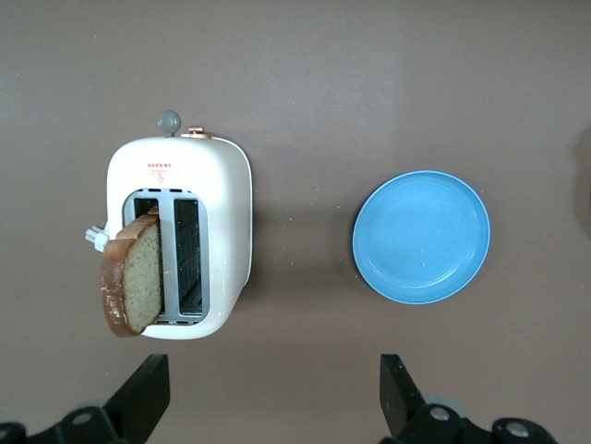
Any idea how far the white toaster at pixel (x=226, y=194) is from the blue plate at pixel (x=422, y=238)? [millimetres]
308
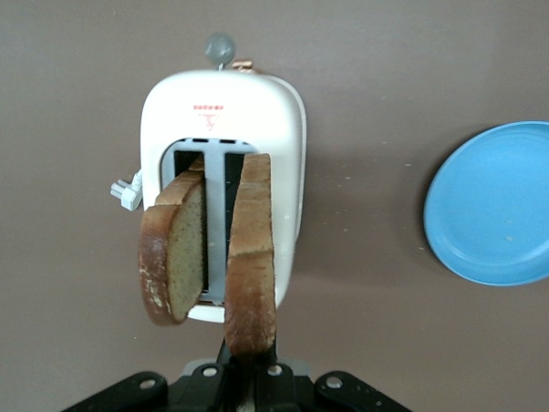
Any idea how far the toaster at pixel (x=279, y=169) is from the held slice at pixel (x=252, y=261)? [millimetres]
157
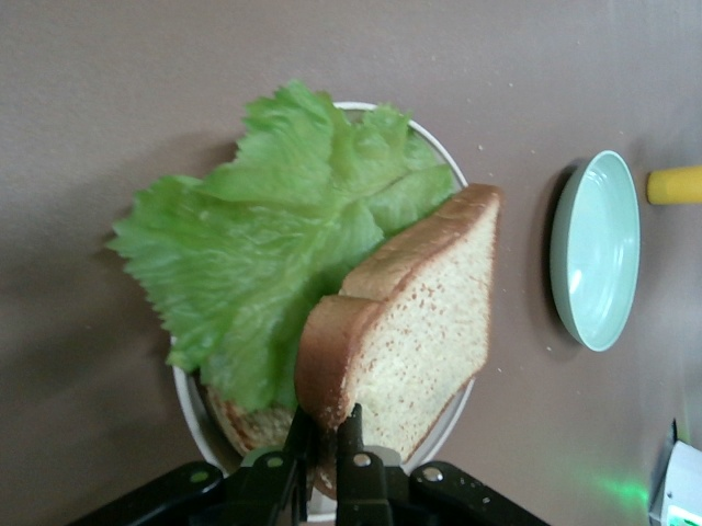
Any idea how far pixel (x=100, y=433) is from the top bread slice at pixel (x=410, y=317)? [millimetres]
124
